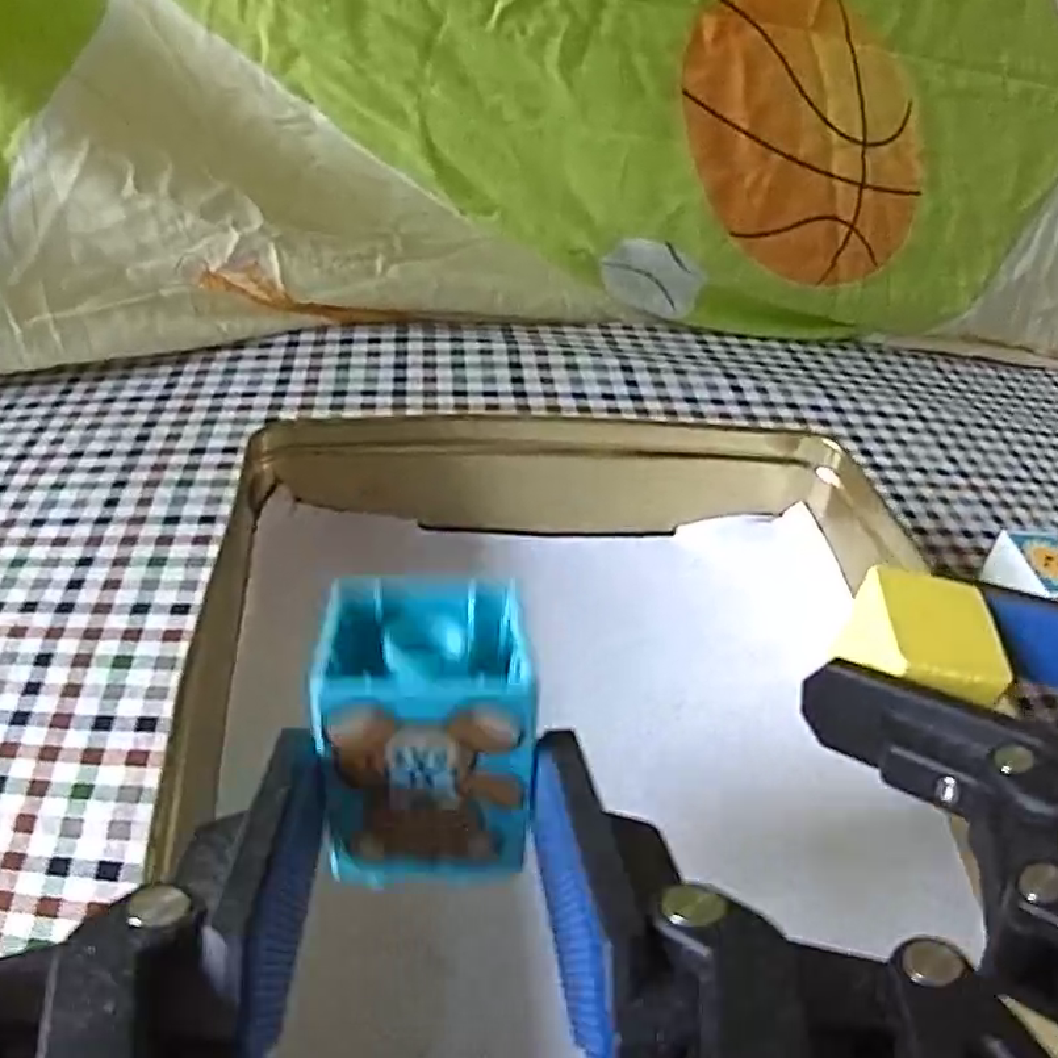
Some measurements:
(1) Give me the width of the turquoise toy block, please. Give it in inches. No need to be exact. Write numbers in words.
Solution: one inch
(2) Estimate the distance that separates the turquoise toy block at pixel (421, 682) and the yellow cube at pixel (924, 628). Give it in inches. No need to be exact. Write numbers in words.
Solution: four inches
